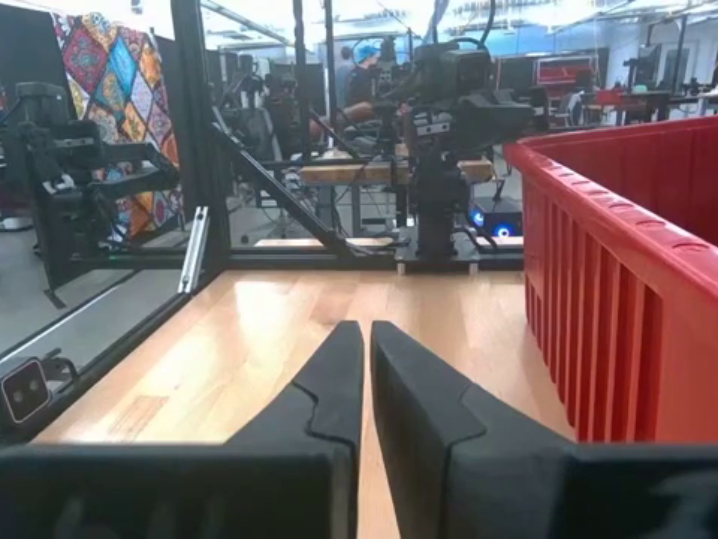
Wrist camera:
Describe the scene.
A gripper with dark fingers points across a light wooden tabletop, with a red plastic bin on the right. Black metal framing and robotic equipment stand around the table. Behind it is a busy workshop or lab, with a colourful patterned cloth hanging on the left.
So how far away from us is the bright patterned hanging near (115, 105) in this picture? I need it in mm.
Around 3613 millimeters.
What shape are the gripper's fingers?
They are wedge-shaped, tapering towards their tips.
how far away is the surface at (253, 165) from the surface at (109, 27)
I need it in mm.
Around 3662 millimeters.
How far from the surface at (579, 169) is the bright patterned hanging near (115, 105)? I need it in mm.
Around 3910 millimeters.
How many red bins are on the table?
Just one.
